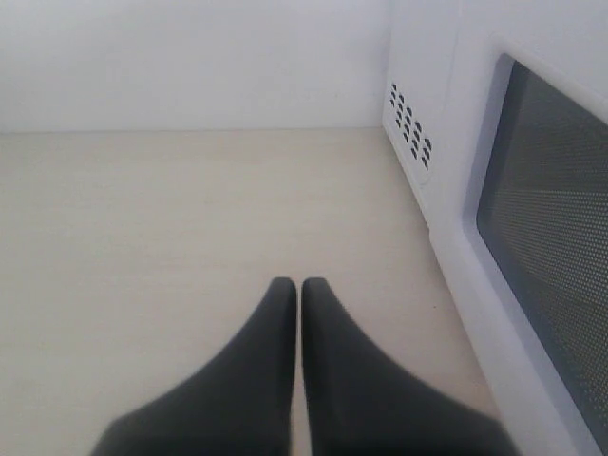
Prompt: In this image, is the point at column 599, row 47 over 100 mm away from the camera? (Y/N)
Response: Y

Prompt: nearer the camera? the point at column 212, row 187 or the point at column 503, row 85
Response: point at column 503, row 85

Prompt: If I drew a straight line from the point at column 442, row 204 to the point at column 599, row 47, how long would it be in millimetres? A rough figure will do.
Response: 220

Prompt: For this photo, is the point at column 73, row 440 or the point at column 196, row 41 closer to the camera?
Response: point at column 73, row 440

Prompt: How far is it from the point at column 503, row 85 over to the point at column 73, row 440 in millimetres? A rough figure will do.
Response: 353

